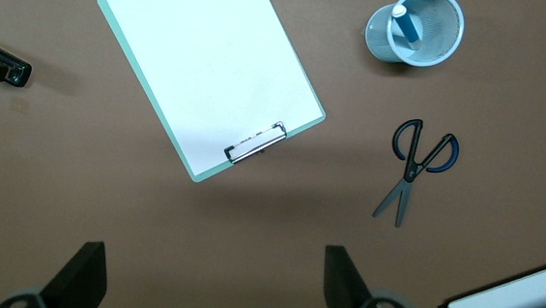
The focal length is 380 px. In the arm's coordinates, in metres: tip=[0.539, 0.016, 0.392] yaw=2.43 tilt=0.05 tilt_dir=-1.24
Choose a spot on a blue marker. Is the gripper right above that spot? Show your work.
Blue marker: at (400, 15)
Spot straight below the gripper: (244, 134)
Offset right in the picture ≈ 0.178 m
Offset up in the picture ≈ 0.148 m
Picture right, in the arm's axes = (cos(yaw), sin(yaw)) = (cos(2.43), sin(2.43)) = (-0.757, 0.653)
Picture up, in the arm's axes = (-sin(yaw), cos(yaw)) = (-0.653, -0.757)
Move = offset right · picture right + offset up · picture up = 0.178 · (-0.757, 0.653) + 0.148 · (-0.653, -0.757) = (-0.231, 0.004) m
New position = tip + move = (0.539, 0.016) + (-0.231, 0.004) = (0.308, 0.020) m
Length of the move = √((-0.231)² + 0.004²) = 0.231 m
Lined up (within 0.02 m)? 0.231 ≥ 0.02, so no
